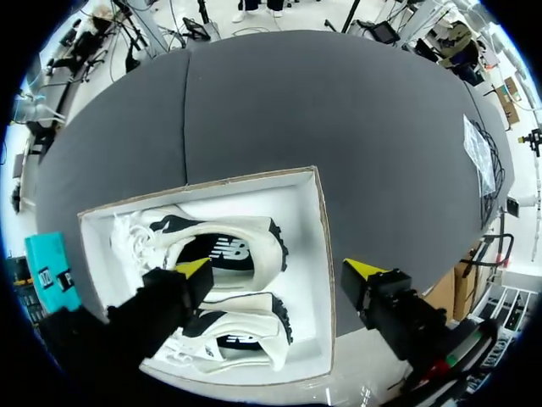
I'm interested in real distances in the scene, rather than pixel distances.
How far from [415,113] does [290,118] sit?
1.065 feet

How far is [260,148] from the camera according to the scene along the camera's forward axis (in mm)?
273

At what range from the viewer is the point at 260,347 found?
0.663 feet

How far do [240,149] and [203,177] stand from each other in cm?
7.3

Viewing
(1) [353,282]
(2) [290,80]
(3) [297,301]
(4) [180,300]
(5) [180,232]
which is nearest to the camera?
(4) [180,300]

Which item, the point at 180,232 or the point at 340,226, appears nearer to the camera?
the point at 180,232

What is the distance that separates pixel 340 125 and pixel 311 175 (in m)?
0.170

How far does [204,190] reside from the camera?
178 mm

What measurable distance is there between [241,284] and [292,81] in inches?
13.23

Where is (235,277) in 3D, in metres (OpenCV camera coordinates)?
(-0.047, 0.092, 0.194)

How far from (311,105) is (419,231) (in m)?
0.336

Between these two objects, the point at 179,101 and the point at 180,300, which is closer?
the point at 180,300

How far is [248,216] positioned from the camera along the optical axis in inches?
10.33

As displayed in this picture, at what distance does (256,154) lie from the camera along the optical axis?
0.895 feet

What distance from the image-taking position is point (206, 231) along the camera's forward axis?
0.171 meters

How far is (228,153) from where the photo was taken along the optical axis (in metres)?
0.271

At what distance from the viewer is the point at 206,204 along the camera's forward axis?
26.4 centimetres

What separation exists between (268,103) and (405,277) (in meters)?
0.306

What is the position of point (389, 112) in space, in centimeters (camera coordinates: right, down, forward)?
(24.5, -18.5, 28.8)

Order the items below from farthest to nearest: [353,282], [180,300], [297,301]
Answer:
[297,301], [353,282], [180,300]

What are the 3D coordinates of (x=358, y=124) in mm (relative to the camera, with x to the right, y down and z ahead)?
(154, -139, 282)

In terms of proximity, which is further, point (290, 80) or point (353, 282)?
point (290, 80)

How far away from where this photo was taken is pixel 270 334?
170 mm
